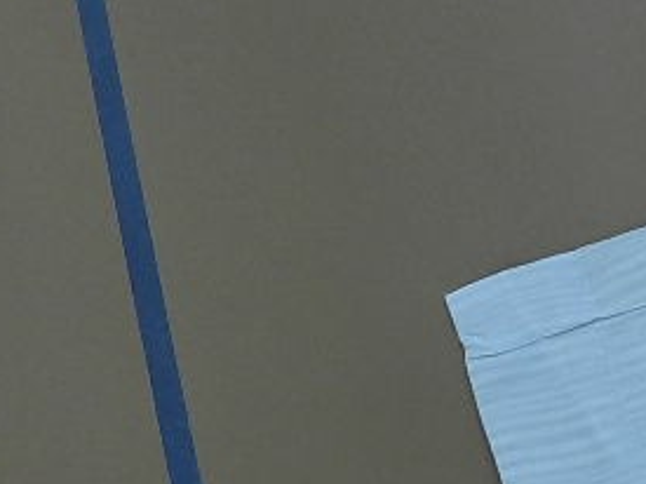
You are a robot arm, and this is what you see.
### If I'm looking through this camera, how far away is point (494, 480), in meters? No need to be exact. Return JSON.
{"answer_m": 0.37}

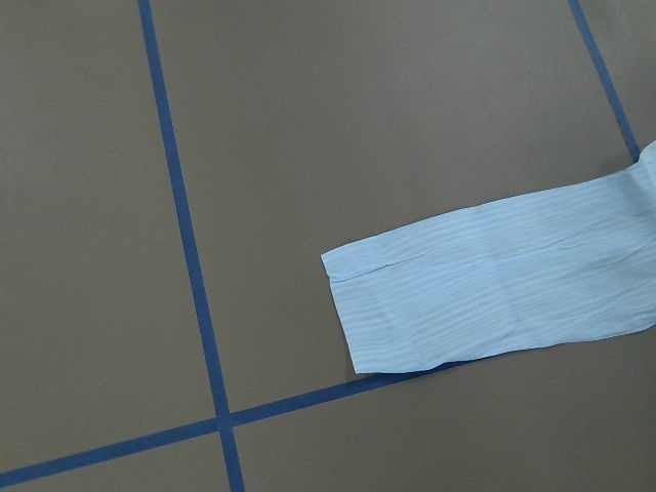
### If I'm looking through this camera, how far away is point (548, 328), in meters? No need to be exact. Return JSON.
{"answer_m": 0.38}

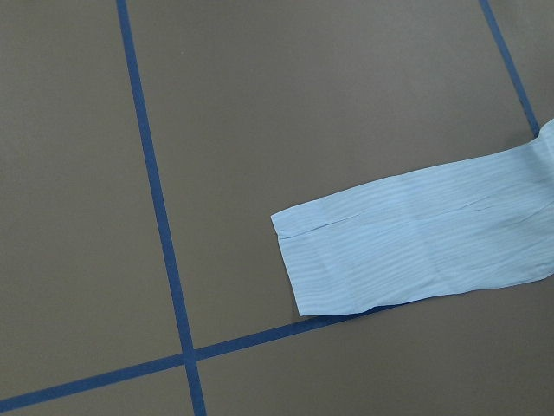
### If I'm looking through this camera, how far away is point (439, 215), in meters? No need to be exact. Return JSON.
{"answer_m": 0.40}

